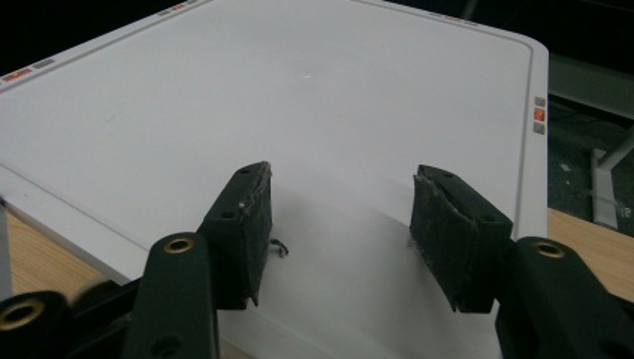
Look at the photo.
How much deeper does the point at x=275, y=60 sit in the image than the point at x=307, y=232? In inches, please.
3.0
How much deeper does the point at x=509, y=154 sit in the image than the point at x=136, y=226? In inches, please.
1.4
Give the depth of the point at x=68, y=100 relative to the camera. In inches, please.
5.9
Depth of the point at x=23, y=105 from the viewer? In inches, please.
5.7
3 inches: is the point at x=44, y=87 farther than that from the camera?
Yes
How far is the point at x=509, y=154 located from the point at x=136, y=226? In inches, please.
6.0
